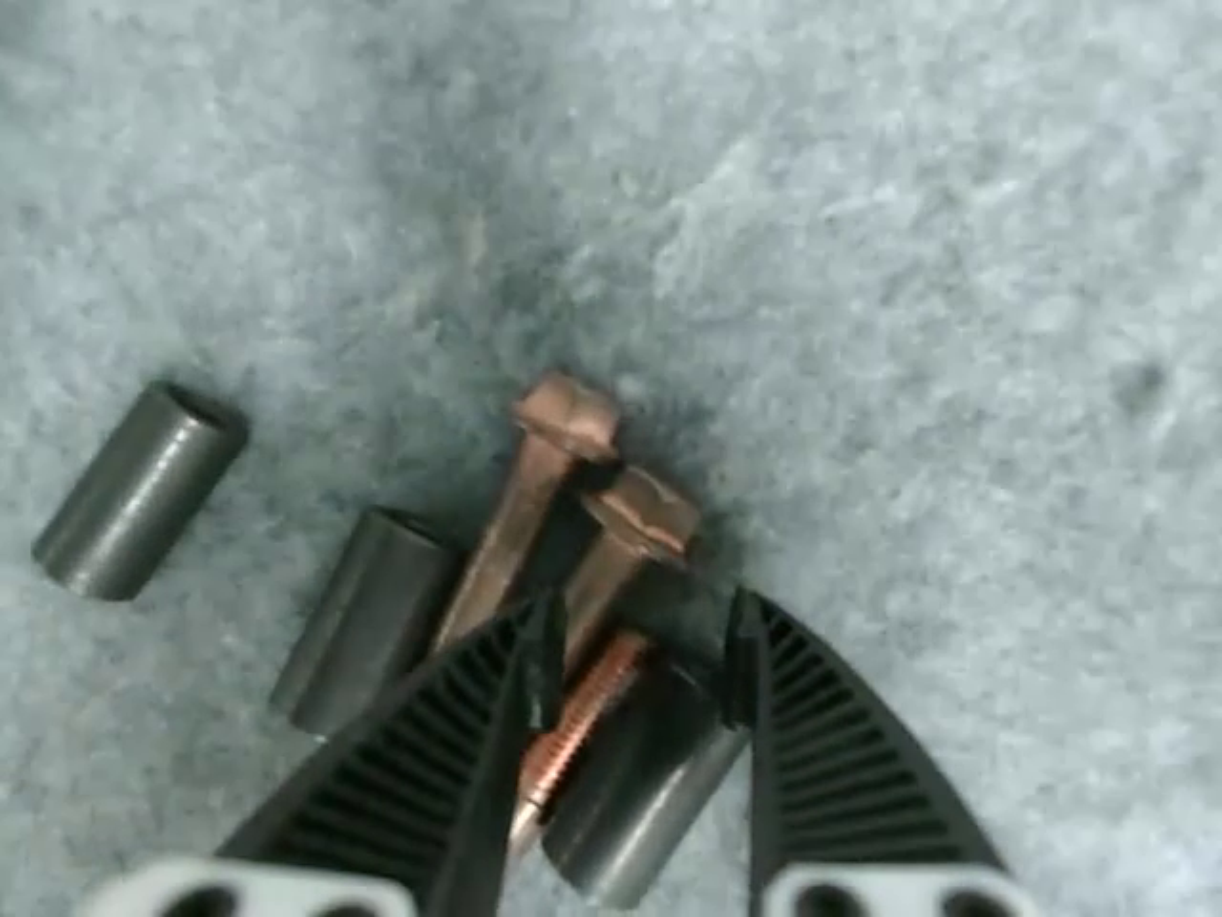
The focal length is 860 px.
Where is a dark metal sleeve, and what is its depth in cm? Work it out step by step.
Position in the image: (163, 459)
Edge pixels: (71, 588), (207, 397)
Size in the image = √((207 − 71)² + (588 − 397)²) = 234 px
Actual size ≈ 3.5 cm
Distance from the camera = focal length × actual size ÷ size in the image = 860 × 3.5 ÷ 234 = 12.9 cm
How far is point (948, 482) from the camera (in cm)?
12.5
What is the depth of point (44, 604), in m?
0.148
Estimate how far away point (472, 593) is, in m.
0.129
